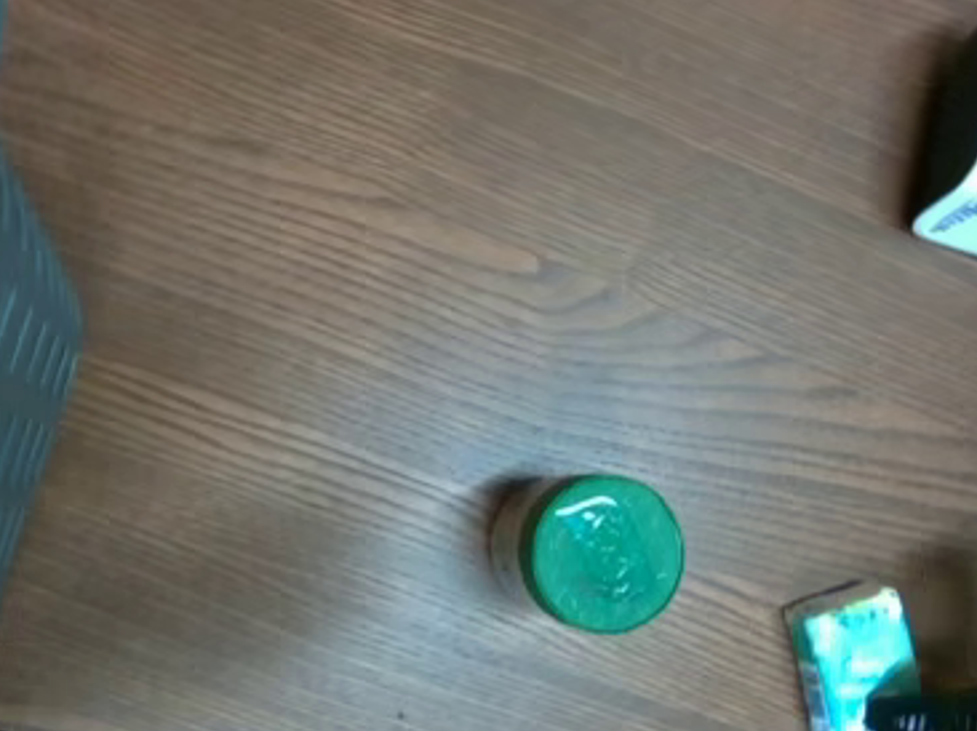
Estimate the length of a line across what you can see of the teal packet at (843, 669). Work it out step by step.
Real size ≈ 5.5 cm
Opposite edges: (801, 679), (910, 654)
Apparent size = √((910 − 801)² + (679 − 654)²) = 112 px
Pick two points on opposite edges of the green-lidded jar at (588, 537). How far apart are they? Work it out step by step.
Real size ≈ 6.3 cm
Opposite edges: (588, 476), (588, 630)
Apparent size = 630 − 476 = 154 px
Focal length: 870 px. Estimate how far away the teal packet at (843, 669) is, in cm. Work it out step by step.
Depth = focal length × real size / apparent size = 870 × 5.5 / 112 = 42.7 cm
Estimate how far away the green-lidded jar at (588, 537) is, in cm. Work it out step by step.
Depth = focal length × real size / apparent size = 870 × 6.3 / 154 = 35.6 cm
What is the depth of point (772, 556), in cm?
45.5
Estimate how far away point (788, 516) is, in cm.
45.8
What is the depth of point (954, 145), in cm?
44.6
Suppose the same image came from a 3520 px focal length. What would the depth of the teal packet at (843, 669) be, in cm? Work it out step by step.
Depth = focal length × real size / apparent size = 3520 × 5.5 / 112 = 172.9 cm
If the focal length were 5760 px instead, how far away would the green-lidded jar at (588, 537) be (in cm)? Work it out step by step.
Depth = focal length × real size / apparent size = 5760 × 6.3 / 154 = 235.6 cm
